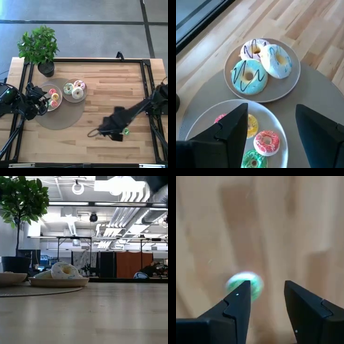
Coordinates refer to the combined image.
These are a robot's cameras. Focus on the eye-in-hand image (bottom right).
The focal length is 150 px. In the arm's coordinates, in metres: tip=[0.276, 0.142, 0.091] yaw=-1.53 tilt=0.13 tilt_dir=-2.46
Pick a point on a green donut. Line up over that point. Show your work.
Green donut: at (255, 284)
Spot straight below the gripper: (257, 238)
Offset right in the picture: about -0.001 m
Offset up in the picture: about -0.076 m
Picture right, in the arm's axes = (cos(yaw), sin(yaw)) = (cos(-1.53), sin(-1.53)) = (0.041, -0.999)
Picture up, in the arm's axes = (-sin(yaw), cos(yaw)) = (0.999, 0.041)
Move = offset right * picture right + offset up * picture up = -0.001 * (0.041, -0.999) + (-0.076) * (0.999, 0.041) = (-0.076, -0.002) m
New position = tip + move = (0.276, 0.142) + (-0.076, -0.002) = (0.200, 0.140) m
Length of the move = sqrt((-0.076)^2 + (-0.002)^2) = 0.076 m
Lined up already (within 0.02 m)? 0.076 >= 0.02, so no
